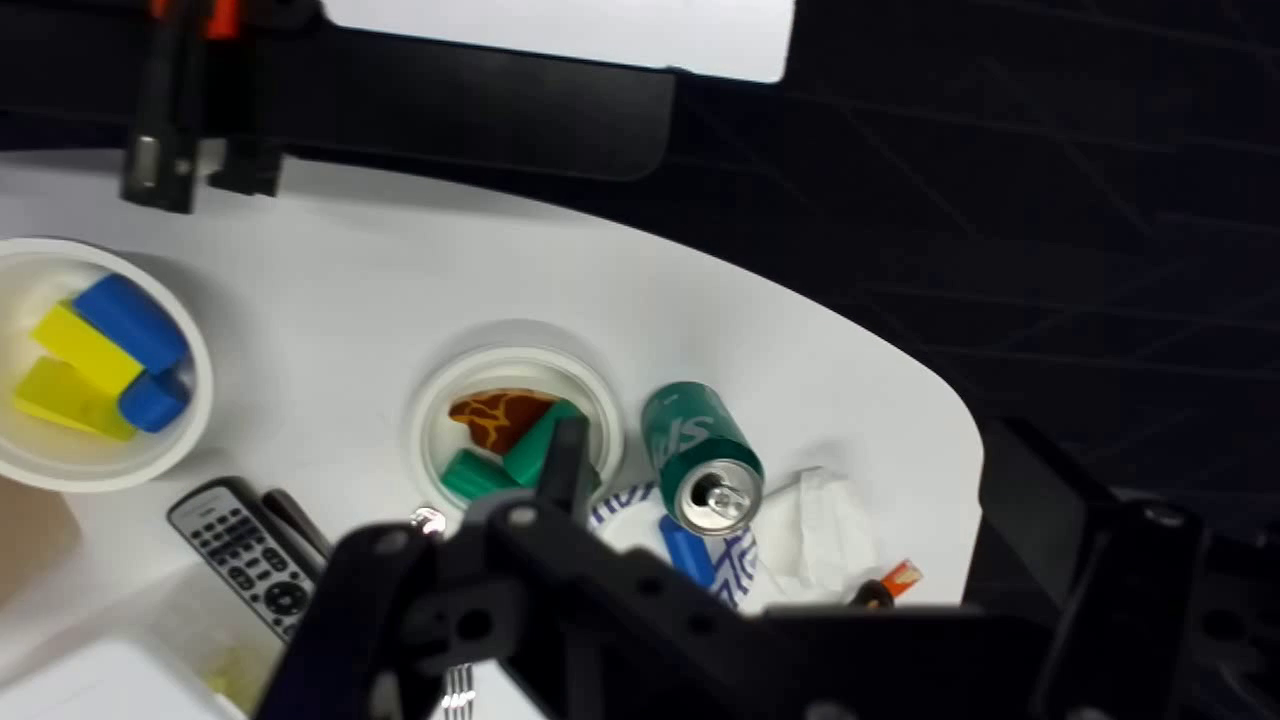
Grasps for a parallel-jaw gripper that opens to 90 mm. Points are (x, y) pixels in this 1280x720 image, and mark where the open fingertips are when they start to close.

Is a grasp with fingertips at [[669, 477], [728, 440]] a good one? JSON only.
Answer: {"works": false, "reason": "too_narrow"}

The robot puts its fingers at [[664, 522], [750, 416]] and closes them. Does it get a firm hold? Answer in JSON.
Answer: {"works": true}

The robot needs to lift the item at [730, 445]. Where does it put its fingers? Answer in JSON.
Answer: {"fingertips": [[646, 501], [765, 441]]}

